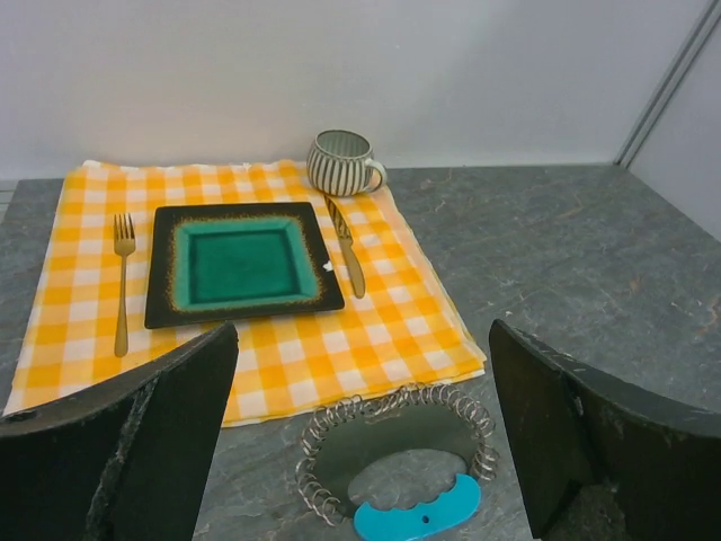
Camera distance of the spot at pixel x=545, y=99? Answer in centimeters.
81.9 centimeters, roughly.

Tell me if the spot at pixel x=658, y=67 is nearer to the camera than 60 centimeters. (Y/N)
N.

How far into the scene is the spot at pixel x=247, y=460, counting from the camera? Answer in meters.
Around 0.383 meters.

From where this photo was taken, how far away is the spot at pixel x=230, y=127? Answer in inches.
The camera is 26.7 inches from the spot at pixel x=230, y=127.

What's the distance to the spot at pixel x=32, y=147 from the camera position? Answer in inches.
Approximately 24.1 inches.

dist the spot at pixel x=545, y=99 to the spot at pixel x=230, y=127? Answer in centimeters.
About 57.1 centimeters, straight-line.

